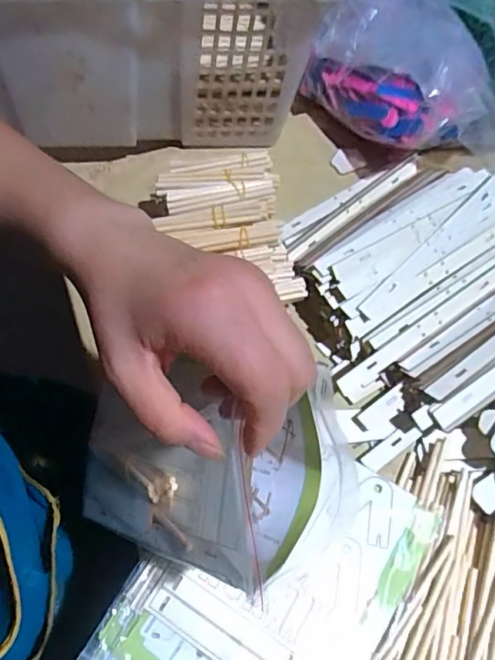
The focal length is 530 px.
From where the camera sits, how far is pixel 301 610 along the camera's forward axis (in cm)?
36.2

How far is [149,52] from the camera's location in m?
0.487

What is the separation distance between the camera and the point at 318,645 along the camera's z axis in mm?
355

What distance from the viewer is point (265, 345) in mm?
226

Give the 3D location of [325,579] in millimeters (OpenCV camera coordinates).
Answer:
(55, 183, 376)

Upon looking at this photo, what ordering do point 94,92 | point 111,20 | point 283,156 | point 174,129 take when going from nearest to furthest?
point 111,20
point 94,92
point 174,129
point 283,156

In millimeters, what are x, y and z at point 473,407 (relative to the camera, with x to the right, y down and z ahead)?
(177, 66, 447)

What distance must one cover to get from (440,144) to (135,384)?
49.9 cm

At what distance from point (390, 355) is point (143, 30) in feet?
1.125

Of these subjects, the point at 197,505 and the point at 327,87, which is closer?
the point at 197,505

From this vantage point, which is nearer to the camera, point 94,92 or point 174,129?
point 94,92

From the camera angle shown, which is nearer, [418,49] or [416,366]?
[416,366]

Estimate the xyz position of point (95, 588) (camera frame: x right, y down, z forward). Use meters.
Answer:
(-0.163, 0.278, 0.520)

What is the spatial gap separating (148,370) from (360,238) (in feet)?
1.032

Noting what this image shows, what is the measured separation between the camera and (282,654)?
343 mm

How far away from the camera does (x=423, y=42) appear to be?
532 mm

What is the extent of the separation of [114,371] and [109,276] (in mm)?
45

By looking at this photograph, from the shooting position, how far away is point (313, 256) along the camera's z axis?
1.614ft

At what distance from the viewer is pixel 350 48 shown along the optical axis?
0.591 m

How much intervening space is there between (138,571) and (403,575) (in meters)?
0.193

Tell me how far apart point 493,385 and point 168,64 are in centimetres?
39.5

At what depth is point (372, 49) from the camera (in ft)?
1.893

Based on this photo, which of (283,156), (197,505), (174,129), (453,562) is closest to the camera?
(197,505)
